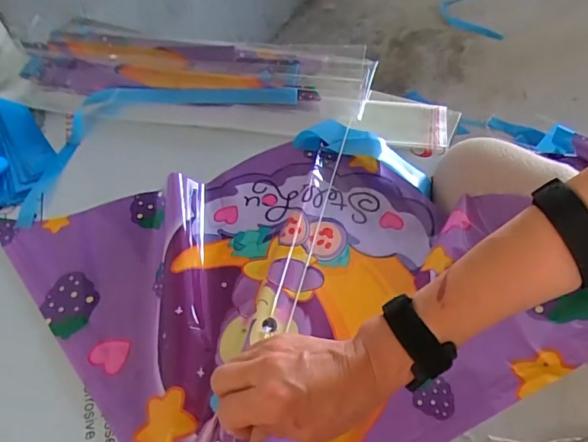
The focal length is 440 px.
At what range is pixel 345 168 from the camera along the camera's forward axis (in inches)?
23.62

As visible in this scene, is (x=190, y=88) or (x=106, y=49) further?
(x=106, y=49)

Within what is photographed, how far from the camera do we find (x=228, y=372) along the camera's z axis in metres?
0.339

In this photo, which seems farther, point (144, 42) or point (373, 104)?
point (144, 42)

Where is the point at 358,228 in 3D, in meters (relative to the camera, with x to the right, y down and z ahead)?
(0.079, 0.009, 0.537)

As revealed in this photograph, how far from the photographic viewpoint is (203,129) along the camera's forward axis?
26.40 inches

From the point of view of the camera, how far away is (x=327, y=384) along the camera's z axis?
0.312 meters

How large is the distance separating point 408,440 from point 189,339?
0.230 m

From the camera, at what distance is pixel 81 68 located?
758mm

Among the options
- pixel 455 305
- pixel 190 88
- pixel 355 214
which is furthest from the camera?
pixel 190 88

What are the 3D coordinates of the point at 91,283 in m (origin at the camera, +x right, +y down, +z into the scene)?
(-0.243, 0.075, 0.527)

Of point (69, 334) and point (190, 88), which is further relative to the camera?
point (190, 88)

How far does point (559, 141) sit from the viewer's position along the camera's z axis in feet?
3.370

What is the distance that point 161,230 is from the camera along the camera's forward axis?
1.840ft

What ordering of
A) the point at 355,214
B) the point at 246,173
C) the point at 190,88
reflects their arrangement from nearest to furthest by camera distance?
the point at 355,214 < the point at 246,173 < the point at 190,88

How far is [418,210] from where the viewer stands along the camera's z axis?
54.4 centimetres

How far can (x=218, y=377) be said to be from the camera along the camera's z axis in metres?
0.345

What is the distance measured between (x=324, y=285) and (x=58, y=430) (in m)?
0.327

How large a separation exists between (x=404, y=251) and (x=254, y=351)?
236 mm

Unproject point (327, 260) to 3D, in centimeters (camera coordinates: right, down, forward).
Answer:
(3.7, 4.4, 49.5)

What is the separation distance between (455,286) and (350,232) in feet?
0.746

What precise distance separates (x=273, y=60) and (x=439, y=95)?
0.752 metres
